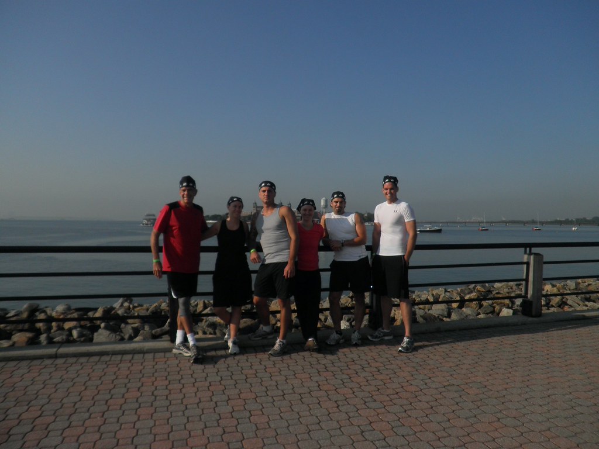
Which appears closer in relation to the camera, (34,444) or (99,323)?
(34,444)

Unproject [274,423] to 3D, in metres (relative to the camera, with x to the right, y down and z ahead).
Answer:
(-0.19, 1.49, 3.39)

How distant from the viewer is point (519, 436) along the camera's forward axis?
3.22 m

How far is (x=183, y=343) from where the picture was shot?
502 cm

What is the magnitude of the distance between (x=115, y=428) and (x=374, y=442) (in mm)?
1853

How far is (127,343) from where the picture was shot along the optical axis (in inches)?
203

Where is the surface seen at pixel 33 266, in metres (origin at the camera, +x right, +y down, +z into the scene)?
(-16.17, 2.58, 27.66)

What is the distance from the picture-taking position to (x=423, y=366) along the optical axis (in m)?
4.72

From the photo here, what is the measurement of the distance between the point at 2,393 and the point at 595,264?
133 ft

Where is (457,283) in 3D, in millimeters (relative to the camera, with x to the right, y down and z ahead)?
(2196, 819, 6336)

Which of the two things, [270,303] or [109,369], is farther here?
[270,303]

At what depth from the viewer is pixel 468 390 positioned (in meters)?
4.07

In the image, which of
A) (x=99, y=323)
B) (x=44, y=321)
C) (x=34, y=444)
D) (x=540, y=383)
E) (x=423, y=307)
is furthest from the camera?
(x=423, y=307)

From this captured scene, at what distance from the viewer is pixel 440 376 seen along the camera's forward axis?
14.6 feet

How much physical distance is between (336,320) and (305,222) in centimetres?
126

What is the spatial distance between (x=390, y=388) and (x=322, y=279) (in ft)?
59.2

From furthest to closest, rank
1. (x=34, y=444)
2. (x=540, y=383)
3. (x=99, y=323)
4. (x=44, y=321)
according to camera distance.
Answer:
(x=99, y=323) → (x=44, y=321) → (x=540, y=383) → (x=34, y=444)

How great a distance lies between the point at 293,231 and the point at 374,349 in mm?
1709

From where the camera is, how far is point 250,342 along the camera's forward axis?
5.31 m

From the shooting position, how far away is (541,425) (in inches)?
134

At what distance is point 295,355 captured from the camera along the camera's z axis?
5043mm

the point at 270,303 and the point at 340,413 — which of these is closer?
the point at 340,413

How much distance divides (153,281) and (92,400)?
2057cm
